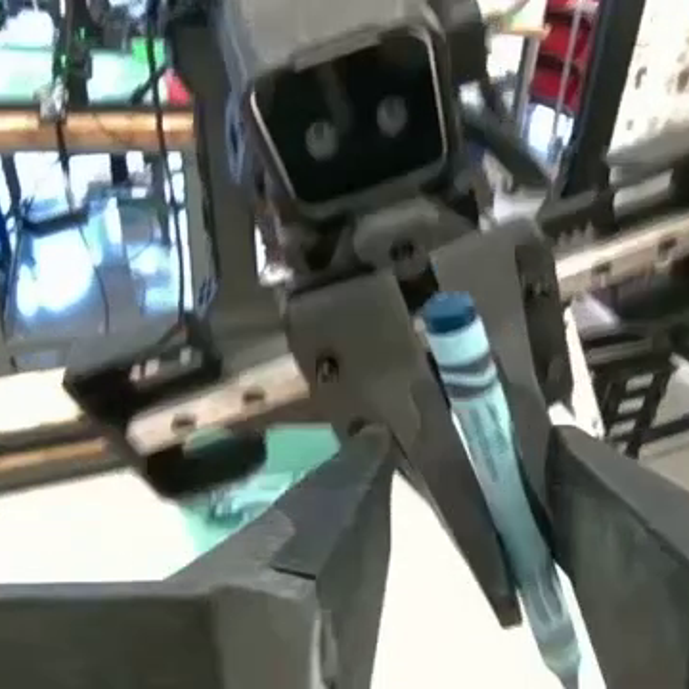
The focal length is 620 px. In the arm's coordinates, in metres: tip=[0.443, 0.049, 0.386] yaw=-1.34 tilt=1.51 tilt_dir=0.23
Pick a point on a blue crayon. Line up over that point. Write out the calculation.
Blue crayon: pixel (456, 333)
Where the gripper would land: (468, 476)
Offset right in the image ≈ -0.004 m
Offset up in the image ≈ 0.000 m
Image right, in the arm's axes = (cos(yaw), sin(yaw)) = (cos(-1.34), sin(-1.34)) = (0.229, -0.973)
Image up, in the arm's axes = (-sin(yaw), cos(yaw)) = (0.973, 0.229)
Move = offset right × image right + offset up × image up = -0.004 × (0.229, -0.973) + 0.000 × (0.973, 0.229) = (-0.001, 0.004) m
Target = tip + move = (0.443, 0.049) + (-0.001, 0.004) = (0.442, 0.053) m
Length of the move = √((-0.001)² + 0.004²) = 0.004 m
Lined up to begin with (within 0.02 m)? 0.004 < 0.02, so yes
